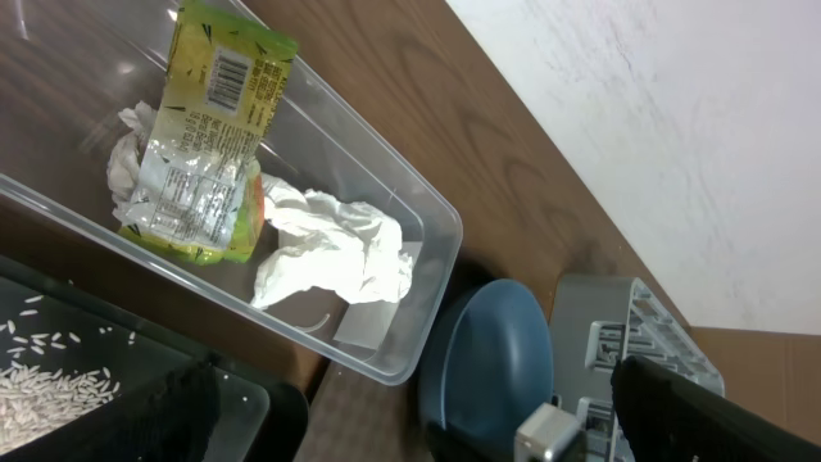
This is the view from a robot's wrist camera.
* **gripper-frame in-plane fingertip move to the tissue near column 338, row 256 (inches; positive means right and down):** (-2.0, 2.7)
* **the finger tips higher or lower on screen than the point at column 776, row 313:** lower
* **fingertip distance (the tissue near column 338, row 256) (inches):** 7.7
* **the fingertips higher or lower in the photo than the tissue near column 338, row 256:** lower
